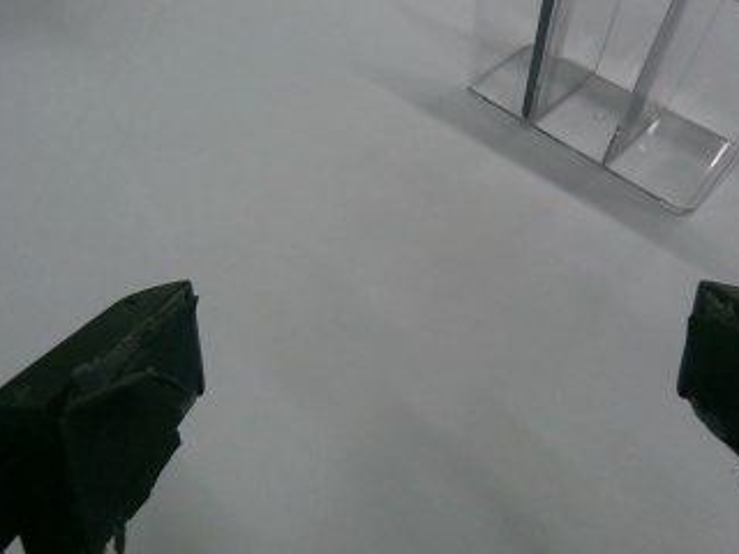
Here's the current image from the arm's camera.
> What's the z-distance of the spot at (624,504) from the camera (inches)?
6.2
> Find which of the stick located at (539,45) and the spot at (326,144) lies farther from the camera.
spot at (326,144)
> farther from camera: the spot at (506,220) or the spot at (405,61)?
spot at (405,61)
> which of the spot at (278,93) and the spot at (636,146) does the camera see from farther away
spot at (278,93)
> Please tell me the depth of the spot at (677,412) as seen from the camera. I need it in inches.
6.7
